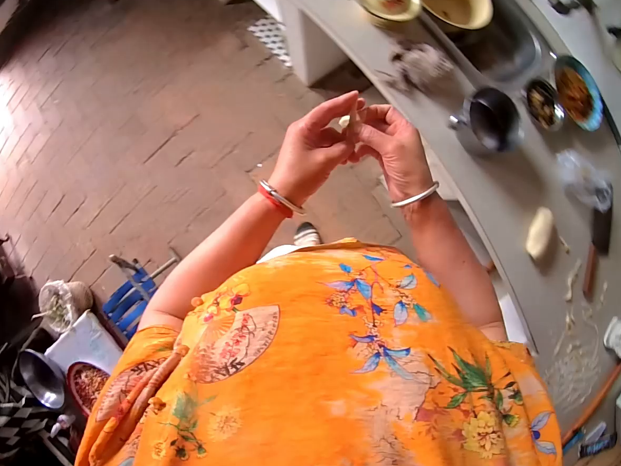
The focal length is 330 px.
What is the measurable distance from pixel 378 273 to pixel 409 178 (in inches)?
4.81

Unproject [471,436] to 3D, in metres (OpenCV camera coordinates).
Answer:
(0.117, 0.138, 0.173)

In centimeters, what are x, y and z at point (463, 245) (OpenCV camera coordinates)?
(18.5, 1.3, 36.1)

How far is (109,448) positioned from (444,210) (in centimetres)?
40.0

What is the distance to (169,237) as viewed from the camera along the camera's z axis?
1.411 m

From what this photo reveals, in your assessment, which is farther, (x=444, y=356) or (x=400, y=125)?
(x=400, y=125)

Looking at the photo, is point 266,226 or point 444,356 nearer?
point 444,356

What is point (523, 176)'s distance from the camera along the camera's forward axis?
23.51 inches

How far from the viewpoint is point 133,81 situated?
1.339 m

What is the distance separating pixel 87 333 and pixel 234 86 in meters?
1.215

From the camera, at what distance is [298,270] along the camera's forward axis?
0.287m

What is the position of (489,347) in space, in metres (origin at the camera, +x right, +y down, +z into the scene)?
(0.161, 0.097, 0.243)

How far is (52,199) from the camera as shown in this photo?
1426 millimetres

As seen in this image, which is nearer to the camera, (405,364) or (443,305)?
(405,364)

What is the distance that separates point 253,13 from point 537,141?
131.2 centimetres

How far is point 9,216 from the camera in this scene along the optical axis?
145.0cm

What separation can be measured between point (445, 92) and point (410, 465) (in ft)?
2.105

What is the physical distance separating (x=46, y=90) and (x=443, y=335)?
232.5 centimetres

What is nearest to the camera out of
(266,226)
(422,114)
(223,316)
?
(223,316)

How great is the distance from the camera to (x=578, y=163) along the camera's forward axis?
541 mm

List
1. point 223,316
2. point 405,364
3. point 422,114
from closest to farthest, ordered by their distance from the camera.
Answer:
1. point 405,364
2. point 223,316
3. point 422,114

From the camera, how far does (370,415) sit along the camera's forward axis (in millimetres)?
187

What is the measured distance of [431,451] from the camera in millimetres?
161
